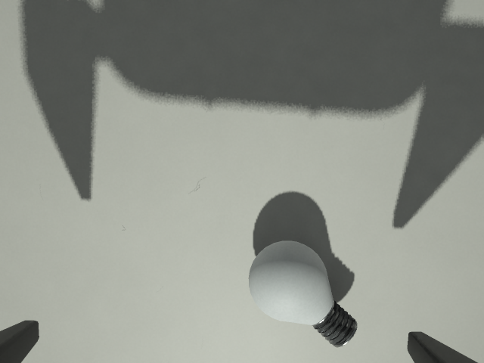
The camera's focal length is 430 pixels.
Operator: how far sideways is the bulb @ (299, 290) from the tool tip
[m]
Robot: 0.023m right, roughly.
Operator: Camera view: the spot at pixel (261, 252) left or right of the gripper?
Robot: I'd say right.
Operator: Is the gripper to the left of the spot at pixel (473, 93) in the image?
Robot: Yes
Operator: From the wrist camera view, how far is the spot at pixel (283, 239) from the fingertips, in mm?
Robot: The fingertips are 45mm from the spot at pixel (283, 239).
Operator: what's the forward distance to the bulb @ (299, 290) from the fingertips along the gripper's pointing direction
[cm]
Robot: Roughly 0.9cm.
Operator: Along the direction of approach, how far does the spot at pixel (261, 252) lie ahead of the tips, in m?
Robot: 0.022m along the approach axis.
